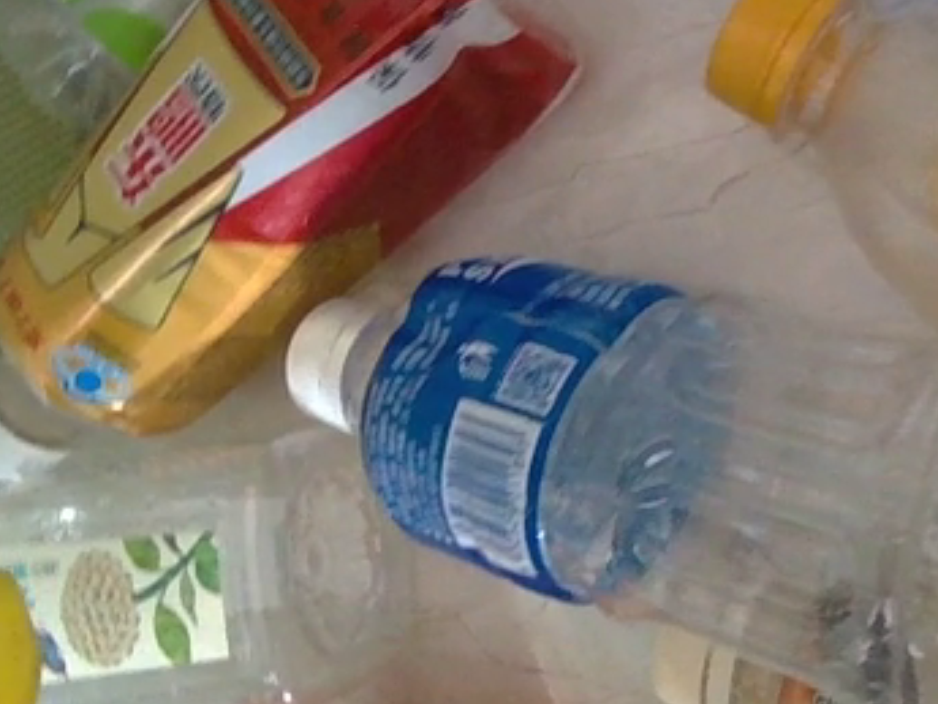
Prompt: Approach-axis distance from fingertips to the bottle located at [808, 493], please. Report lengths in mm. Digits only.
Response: 61

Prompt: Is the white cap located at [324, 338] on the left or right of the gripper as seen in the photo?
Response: left

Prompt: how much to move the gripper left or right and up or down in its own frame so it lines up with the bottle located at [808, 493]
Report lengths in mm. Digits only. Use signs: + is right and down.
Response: +39, +38

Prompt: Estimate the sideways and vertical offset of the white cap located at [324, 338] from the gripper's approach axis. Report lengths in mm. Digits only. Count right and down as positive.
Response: -51, +57

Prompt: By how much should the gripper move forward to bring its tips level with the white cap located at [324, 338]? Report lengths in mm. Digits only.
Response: 134

